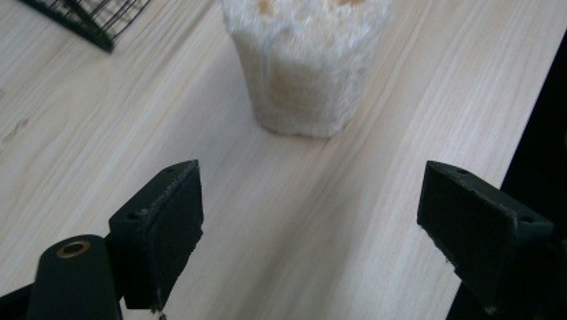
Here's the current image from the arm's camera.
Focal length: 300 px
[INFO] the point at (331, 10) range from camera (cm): 9.9
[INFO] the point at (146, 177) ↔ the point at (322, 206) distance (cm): 10.2
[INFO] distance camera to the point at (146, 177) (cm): 17.0
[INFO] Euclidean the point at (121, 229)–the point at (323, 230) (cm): 11.6
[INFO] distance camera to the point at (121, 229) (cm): 6.4
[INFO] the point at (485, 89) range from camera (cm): 17.9
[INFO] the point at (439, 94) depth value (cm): 17.9
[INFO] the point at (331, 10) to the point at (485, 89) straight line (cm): 13.5
